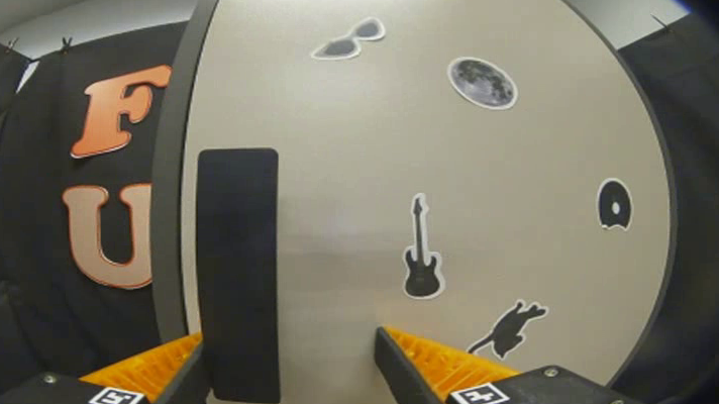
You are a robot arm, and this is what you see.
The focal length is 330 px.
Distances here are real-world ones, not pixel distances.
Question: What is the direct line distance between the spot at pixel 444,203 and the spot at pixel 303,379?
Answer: 5.0 inches

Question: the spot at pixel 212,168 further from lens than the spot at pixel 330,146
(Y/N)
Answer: N

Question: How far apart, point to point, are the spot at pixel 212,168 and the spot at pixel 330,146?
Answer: 2.6 inches

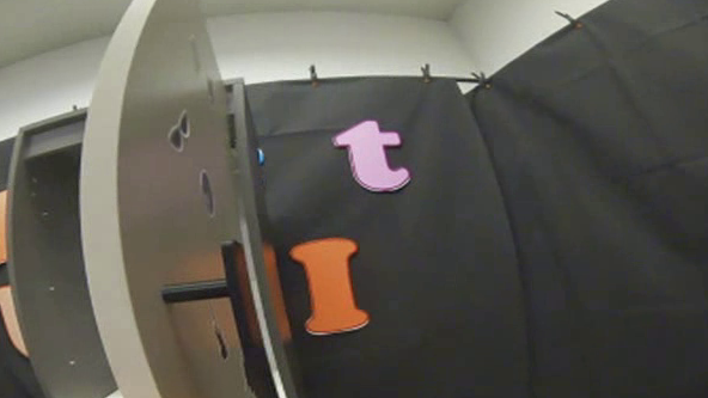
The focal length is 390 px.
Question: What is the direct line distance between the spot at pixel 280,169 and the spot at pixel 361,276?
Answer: 14.5 inches

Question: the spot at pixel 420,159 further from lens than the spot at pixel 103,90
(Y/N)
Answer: Y

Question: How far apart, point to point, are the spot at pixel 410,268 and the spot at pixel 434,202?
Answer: 7.9 inches

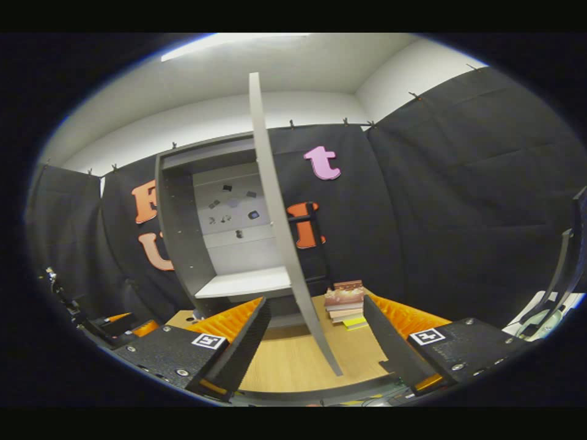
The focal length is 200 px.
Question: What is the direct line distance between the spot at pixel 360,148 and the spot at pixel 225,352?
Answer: 46.6 inches

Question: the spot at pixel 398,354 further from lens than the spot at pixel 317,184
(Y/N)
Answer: N

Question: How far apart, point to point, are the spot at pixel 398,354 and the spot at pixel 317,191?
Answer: 38.7 inches

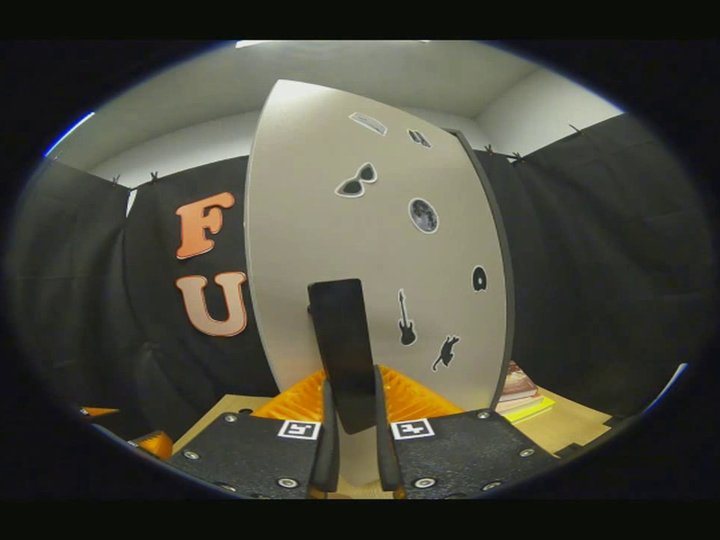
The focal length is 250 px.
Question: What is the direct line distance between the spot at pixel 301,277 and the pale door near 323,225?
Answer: 1.6 inches

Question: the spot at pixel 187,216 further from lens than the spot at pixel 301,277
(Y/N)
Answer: Y

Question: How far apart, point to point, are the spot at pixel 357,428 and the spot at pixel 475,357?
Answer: 5.0 inches

